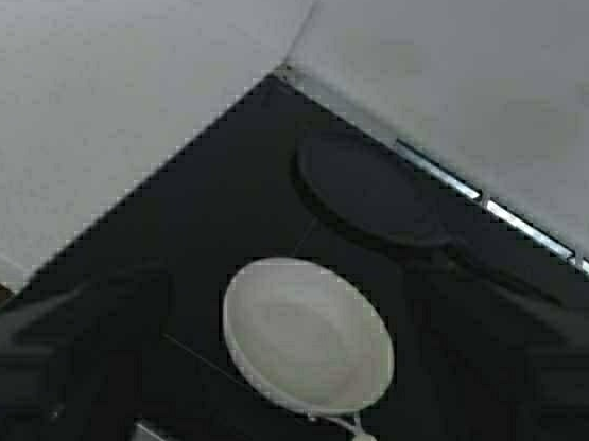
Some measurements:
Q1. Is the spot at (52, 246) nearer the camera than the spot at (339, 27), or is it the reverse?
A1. the spot at (52, 246)

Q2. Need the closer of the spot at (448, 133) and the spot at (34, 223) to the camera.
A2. the spot at (34, 223)

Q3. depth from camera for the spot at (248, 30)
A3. 108.4 centimetres

